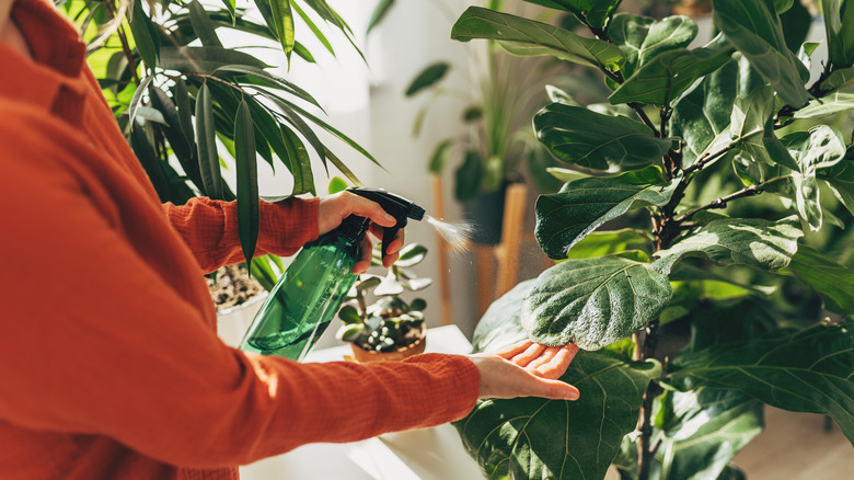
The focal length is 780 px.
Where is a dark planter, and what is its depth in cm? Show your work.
Location: (486, 216)
Edge pixels: (482, 243), (489, 192)
Span in the image = √((489 − 482)² + (243 − 192)²) = 51 px
Actual span ≈ 14.3 cm
Depth = focal length × actual span / span in the image = 780 × 14.3 / 51 = 218.7 cm
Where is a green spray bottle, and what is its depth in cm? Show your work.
Location: (319, 282)
Edge pixels: (257, 352), (395, 196)
Span in the image = √((395 − 257)² + (352 − 196)²) = 208 px
Actual span ≈ 23.6 cm
Depth = focal length × actual span / span in the image = 780 × 23.6 / 208 = 88.5 cm
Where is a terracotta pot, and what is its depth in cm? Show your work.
Location: (393, 354)
Edge pixels: (353, 357), (426, 344)
Span in the image = √((426 − 353)² + (357 − 344)²) = 74 px
Actual span ≈ 9.8 cm
Depth = focal length × actual span / span in the image = 780 × 9.8 / 74 = 103.3 cm
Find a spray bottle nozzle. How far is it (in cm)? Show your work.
Location: (392, 209)
Edge pixels: (355, 186), (405, 224)
Span in the image = √((405 − 355)² + (224 − 186)²) = 63 px
Actual span ≈ 7.1 cm
Depth = focal length × actual span / span in the image = 780 × 7.1 / 63 = 87.9 cm
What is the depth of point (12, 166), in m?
0.513
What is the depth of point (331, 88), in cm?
184.2
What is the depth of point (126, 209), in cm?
59.0
